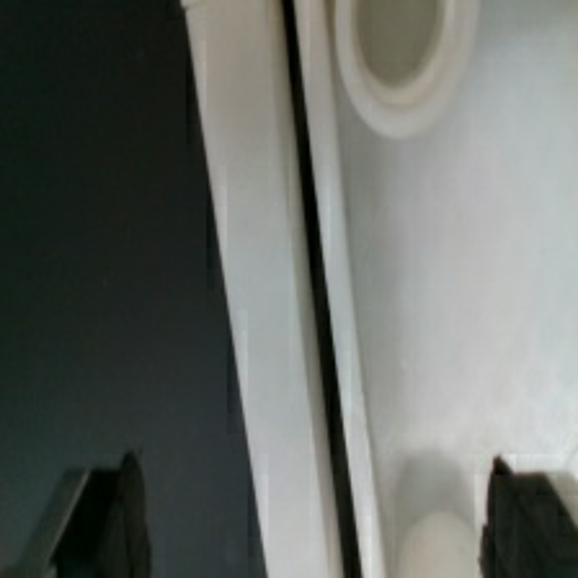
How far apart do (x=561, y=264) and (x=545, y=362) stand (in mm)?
19

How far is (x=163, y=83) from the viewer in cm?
13.5

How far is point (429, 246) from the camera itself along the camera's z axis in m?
0.130

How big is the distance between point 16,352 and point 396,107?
15.5cm

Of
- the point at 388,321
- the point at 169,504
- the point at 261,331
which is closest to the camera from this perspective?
the point at 261,331

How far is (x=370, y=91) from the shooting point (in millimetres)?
121

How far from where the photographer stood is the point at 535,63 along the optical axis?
116 millimetres

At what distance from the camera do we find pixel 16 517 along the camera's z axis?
0.183 m

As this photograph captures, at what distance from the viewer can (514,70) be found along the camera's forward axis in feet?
0.385

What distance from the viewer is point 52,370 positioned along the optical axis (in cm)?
16.4

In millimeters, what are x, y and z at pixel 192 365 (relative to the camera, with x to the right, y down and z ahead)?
(-38, 17, 155)

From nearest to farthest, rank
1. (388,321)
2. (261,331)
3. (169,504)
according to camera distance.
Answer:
1. (261,331)
2. (388,321)
3. (169,504)

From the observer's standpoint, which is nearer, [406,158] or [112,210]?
[406,158]

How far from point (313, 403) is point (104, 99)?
0.299ft

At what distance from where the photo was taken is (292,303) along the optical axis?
114 mm

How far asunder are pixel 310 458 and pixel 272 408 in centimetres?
1.5

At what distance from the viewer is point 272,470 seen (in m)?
0.125

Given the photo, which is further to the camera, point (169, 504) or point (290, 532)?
point (169, 504)

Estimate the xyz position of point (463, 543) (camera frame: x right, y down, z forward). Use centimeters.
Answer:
(6.2, 5.3, 15.0)

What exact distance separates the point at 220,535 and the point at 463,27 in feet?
0.450

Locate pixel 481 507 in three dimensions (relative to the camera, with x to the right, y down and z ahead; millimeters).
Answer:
(67, 45, 146)
